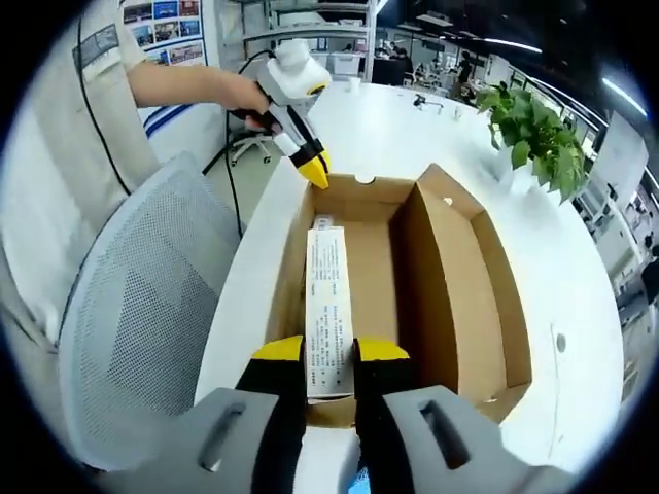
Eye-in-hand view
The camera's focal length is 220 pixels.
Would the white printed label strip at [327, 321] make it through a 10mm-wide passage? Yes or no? no
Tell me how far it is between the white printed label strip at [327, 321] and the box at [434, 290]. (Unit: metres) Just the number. 0.145
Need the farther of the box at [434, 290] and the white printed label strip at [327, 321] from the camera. box
